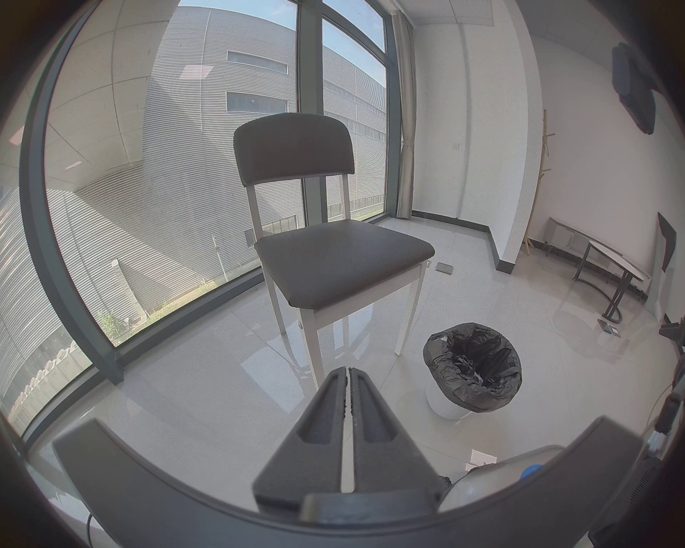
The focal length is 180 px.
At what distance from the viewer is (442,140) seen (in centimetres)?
188.3

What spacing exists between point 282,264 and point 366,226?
317 mm

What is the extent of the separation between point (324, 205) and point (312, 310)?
110.3cm

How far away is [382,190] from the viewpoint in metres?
2.312

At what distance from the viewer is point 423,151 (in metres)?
2.096

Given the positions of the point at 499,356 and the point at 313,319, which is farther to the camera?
the point at 499,356

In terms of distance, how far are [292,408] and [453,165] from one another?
2875 mm

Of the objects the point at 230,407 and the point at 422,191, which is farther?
the point at 422,191

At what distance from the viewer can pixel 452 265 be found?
1.255 m

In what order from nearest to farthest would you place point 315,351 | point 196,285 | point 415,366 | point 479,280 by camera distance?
point 315,351 < point 415,366 < point 196,285 < point 479,280

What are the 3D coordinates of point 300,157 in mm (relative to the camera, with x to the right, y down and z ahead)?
(-123, -351, 487)

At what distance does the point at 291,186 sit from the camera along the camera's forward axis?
1.183 meters

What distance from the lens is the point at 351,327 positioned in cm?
79.3

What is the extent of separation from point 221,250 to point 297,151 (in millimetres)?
738

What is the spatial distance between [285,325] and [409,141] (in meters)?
2.473

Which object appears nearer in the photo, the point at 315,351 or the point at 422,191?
the point at 315,351

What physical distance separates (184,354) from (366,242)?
0.867 meters

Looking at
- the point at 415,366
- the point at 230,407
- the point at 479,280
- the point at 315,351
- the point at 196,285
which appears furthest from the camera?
the point at 479,280

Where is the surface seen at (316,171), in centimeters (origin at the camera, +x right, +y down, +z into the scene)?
(-8.0, -32.7, 53.5)

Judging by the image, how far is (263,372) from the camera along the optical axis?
591mm

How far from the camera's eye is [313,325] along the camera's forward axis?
0.315 meters

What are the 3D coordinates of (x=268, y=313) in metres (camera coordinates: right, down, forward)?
(-0.361, 0.190, 0.862)

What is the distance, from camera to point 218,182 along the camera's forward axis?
79.4cm
